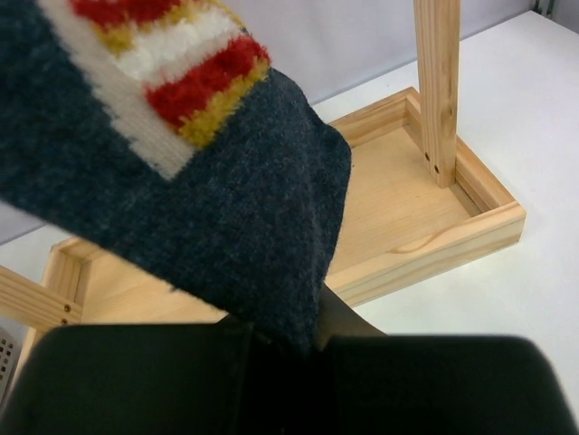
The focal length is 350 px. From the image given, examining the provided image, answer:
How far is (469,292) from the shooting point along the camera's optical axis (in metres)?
0.339

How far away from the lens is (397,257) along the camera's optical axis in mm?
330

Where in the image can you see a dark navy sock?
[208,199]

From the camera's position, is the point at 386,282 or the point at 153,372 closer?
the point at 153,372

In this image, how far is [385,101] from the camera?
468 mm

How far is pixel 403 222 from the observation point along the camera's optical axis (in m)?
0.404

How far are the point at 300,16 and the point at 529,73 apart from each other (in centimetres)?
33.6

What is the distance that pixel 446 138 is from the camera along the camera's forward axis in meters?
0.358

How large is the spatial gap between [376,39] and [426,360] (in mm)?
638

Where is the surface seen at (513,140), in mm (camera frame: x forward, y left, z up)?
(426, -267, 94)

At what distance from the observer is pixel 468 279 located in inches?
13.63

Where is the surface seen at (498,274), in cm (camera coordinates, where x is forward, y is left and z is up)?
(34.0, -19.8, -5.4)

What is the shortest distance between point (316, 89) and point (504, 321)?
1.526ft

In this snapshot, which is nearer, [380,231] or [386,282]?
[386,282]

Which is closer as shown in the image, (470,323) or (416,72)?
(470,323)

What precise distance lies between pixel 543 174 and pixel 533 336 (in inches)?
7.35

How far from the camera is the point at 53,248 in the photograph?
515mm

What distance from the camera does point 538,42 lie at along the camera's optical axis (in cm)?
51.5
